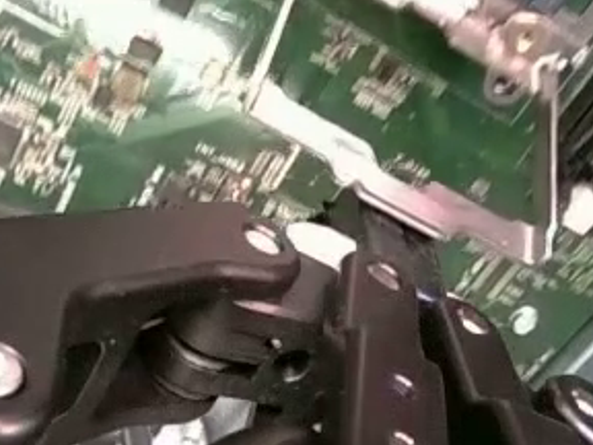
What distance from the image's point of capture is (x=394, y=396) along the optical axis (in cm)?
8.9

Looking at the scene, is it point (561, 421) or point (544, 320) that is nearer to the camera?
point (561, 421)

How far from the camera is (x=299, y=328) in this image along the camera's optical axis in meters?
0.11

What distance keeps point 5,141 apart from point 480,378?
14.1 centimetres

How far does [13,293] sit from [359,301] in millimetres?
47

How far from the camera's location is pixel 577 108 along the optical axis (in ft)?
0.63

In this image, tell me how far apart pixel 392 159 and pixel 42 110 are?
0.09m

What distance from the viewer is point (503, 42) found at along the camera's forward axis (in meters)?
0.18

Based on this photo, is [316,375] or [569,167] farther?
[569,167]

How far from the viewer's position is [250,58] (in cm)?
19.3

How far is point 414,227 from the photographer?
5.94 inches

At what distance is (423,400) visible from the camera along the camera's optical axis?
0.301 ft

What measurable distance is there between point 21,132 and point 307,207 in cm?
7.3

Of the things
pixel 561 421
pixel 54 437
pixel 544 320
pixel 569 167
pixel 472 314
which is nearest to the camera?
pixel 54 437

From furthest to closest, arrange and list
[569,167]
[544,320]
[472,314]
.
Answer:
1. [544,320]
2. [569,167]
3. [472,314]

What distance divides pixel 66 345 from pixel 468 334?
2.47 inches

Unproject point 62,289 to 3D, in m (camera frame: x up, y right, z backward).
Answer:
(-0.007, -0.024, -0.085)

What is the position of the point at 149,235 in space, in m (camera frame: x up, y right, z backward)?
(-0.002, -0.018, -0.103)

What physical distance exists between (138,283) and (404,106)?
117 mm

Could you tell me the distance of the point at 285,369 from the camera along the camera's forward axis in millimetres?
114

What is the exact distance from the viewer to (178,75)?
0.20 metres

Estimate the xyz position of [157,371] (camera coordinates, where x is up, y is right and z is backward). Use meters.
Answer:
(-0.020, -0.019, -0.109)
